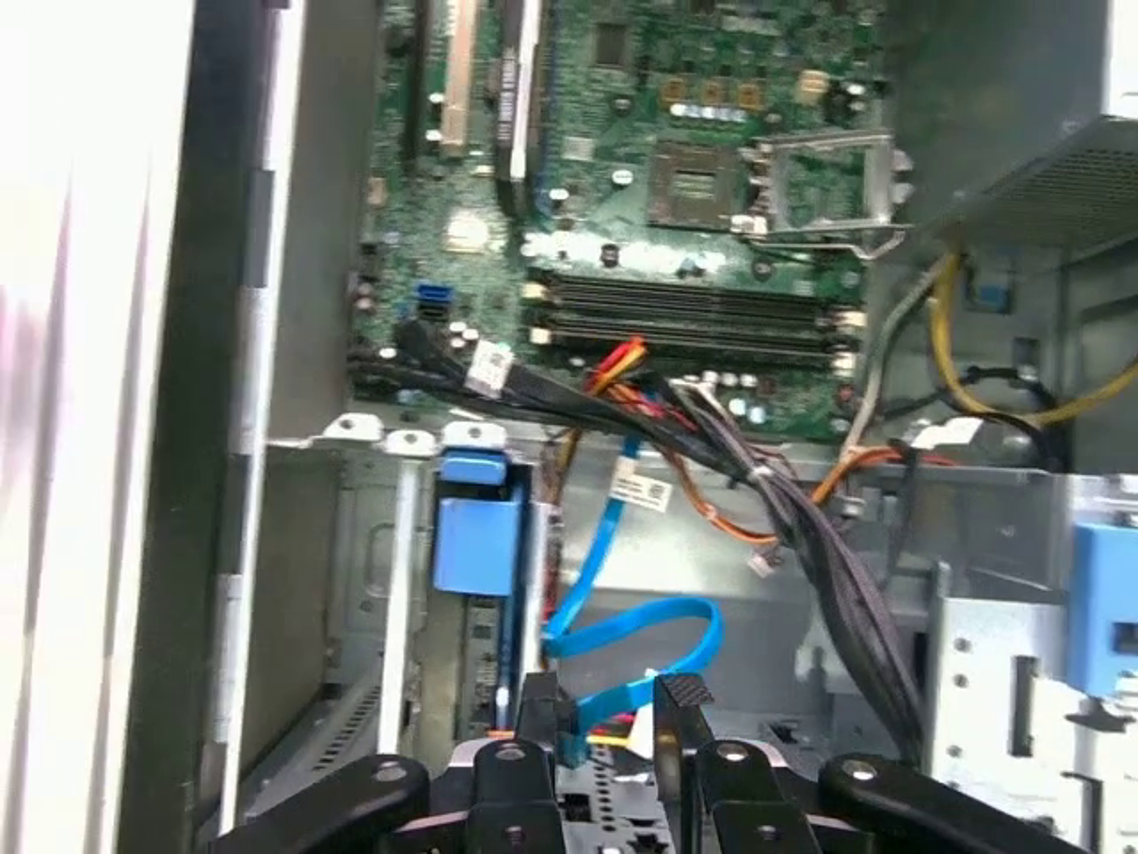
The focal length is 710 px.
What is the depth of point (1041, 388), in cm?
35.4
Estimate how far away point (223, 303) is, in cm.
18.1
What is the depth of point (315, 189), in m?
0.260
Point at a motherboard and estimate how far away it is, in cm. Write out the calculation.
Location: (665, 173)
Edges: (370, 170), (895, 226)
Size in the image = √((895 − 370)² + (226 − 170)²) = 528 px
Actual size ≈ 24.7 cm
Distance = focal length × actual size ÷ size in the image = 710 × 24.7 ÷ 528 = 33.2 cm
